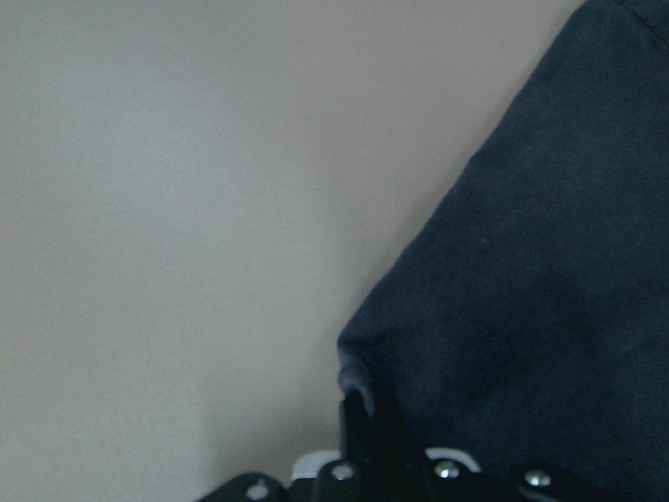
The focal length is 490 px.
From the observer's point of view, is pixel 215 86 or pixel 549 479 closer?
pixel 549 479

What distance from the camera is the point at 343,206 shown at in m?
0.19

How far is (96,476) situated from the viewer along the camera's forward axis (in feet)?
0.49

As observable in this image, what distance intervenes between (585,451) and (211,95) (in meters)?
0.20

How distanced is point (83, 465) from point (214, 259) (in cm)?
7.7

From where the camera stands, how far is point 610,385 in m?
0.17

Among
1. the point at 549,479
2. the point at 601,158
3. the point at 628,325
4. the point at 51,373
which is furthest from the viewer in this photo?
the point at 601,158

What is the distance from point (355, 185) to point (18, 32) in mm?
171

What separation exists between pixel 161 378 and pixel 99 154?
9.6 centimetres

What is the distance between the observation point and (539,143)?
21.6cm

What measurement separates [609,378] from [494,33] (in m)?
0.17

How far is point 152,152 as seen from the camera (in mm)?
198

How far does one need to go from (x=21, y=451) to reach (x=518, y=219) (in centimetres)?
19.5

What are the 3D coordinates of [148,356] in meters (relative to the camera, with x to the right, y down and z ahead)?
(-0.062, 0.034, 0.163)

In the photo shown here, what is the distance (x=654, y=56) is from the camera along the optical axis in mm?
236

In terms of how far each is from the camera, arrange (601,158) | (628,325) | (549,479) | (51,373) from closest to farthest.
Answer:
(549,479) → (51,373) → (628,325) → (601,158)

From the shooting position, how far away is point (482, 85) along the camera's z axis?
22.3 cm

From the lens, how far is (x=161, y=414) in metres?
0.16

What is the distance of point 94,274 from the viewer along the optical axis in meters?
0.17

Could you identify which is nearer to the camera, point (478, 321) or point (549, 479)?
point (549, 479)

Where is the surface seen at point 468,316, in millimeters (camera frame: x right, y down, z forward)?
(50, 23, 182)

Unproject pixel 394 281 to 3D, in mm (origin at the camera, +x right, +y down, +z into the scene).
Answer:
(23, 11, 185)
